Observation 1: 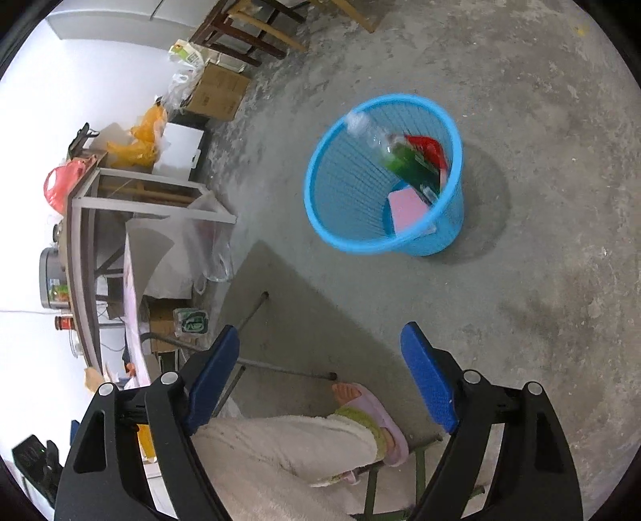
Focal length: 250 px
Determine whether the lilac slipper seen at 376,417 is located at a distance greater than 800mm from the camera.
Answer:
no
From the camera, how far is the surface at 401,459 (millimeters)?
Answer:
412mm
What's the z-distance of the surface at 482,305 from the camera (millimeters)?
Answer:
369mm
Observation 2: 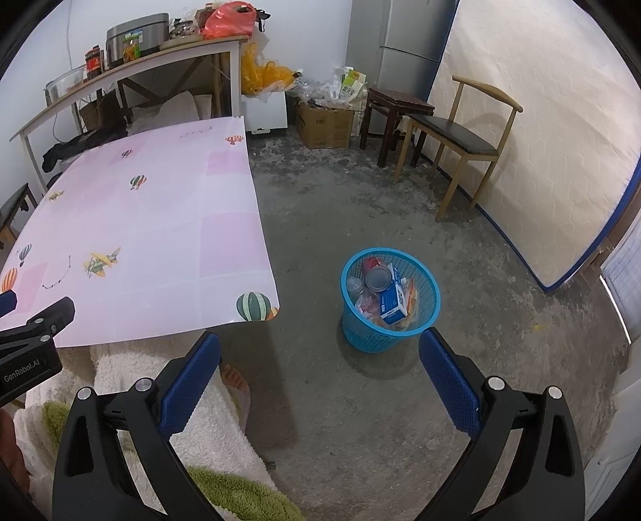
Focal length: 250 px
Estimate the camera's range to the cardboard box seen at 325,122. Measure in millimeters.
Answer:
1312mm
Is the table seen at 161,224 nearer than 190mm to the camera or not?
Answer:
no
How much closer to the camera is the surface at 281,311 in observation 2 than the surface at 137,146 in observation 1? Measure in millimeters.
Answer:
422mm
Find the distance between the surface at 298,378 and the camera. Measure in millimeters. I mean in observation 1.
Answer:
692mm
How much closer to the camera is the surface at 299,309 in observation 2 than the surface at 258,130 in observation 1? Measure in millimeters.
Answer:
190mm
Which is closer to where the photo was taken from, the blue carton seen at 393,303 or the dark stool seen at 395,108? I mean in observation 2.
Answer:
the blue carton
